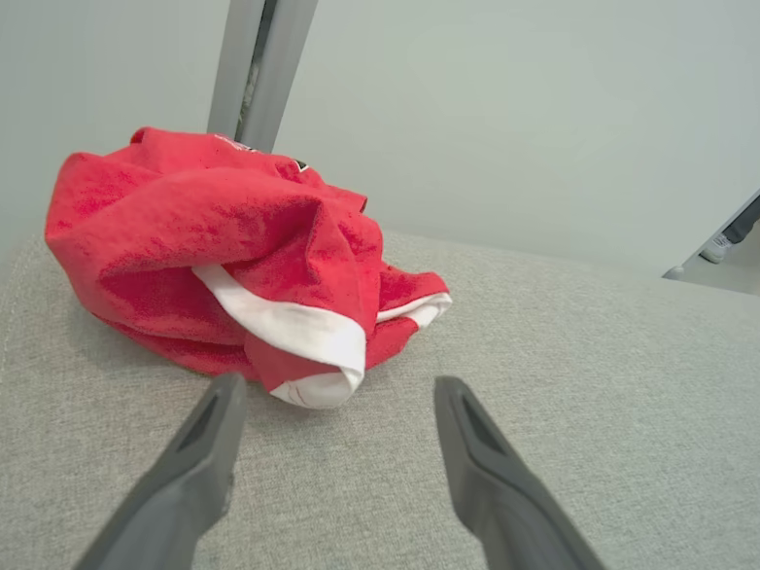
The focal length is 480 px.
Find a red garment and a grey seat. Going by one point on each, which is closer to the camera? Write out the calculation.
Red garment: at (216, 249), depth ≈ 15.7 cm
Grey seat: at (751, 497), depth ≈ 26.1 cm
Depths: 15.7 < 26.1
Closer to the camera: red garment
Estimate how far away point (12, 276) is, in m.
0.253
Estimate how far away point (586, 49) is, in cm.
57.4
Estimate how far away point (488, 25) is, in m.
0.522
